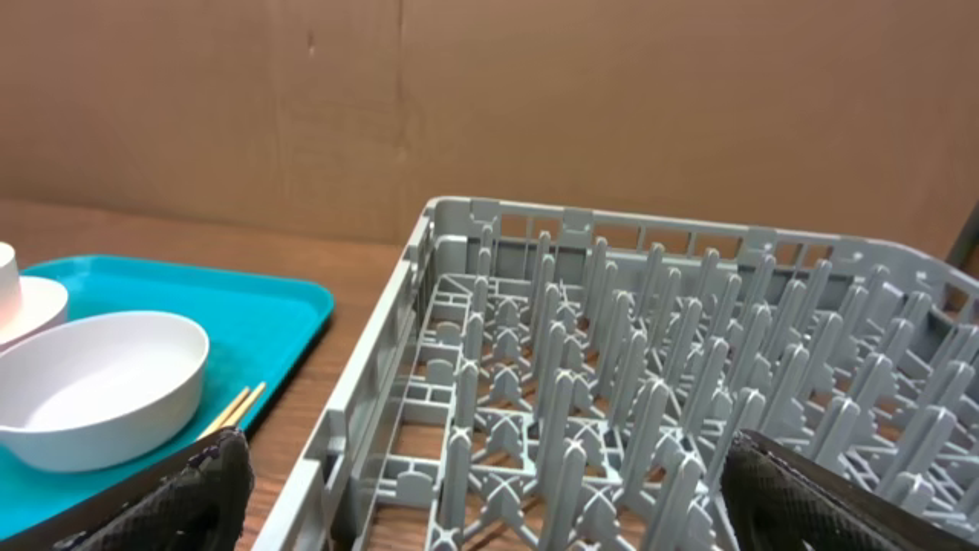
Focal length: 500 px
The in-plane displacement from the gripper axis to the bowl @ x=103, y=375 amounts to 27.1 centimetres to the left and 13.9 centimetres down.
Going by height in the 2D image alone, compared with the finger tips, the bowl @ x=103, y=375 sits higher.
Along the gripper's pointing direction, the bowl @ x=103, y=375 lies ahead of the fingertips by 21.2 centimetres.
